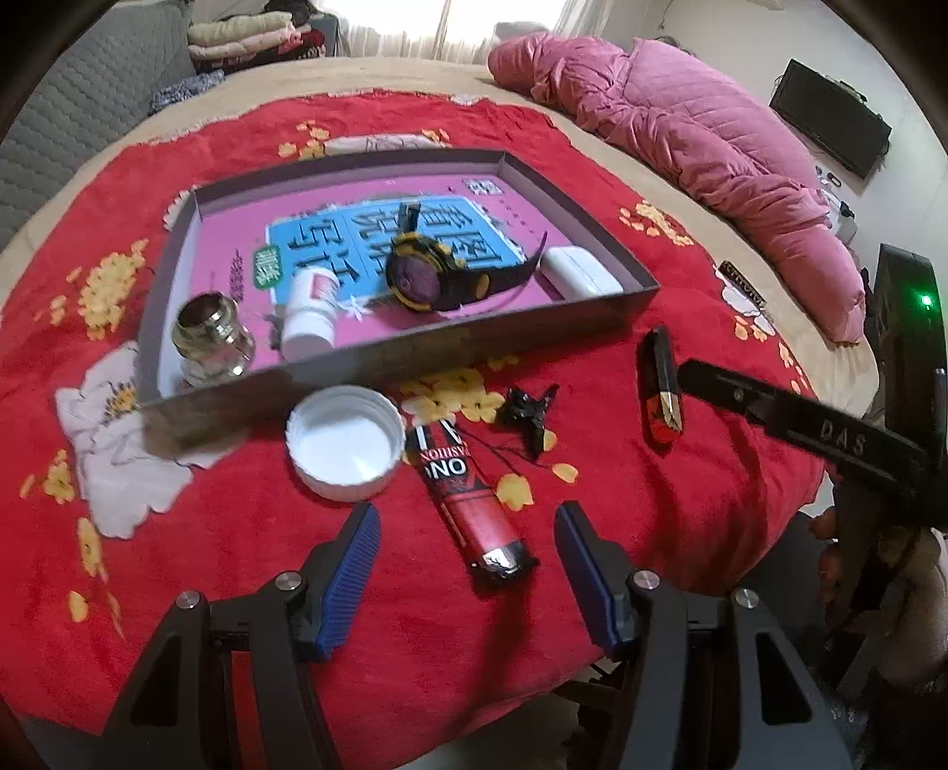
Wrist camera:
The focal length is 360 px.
The span of the red lighter from edge to edge is 2 cm.
When the small black binder clip and the white pill bottle are compared by camera distance, the farther is the small black binder clip.
When the white bottle cap and the red floral blanket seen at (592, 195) are compared by distance to the camera, the closer is the white bottle cap.
For the white earbud case versus the shallow grey box, the deeper object is the white earbud case.
